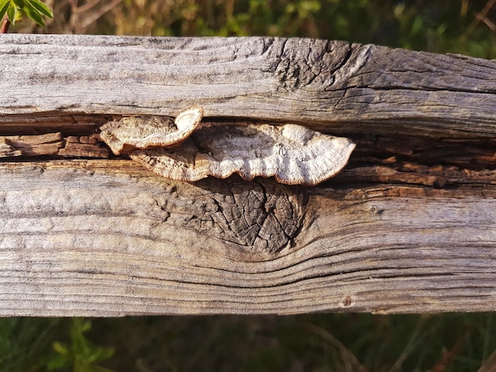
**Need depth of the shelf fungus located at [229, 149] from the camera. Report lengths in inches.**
9.0 inches

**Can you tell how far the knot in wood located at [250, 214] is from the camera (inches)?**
9.1 inches

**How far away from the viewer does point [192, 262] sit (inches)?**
9.0 inches

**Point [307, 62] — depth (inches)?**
9.1 inches

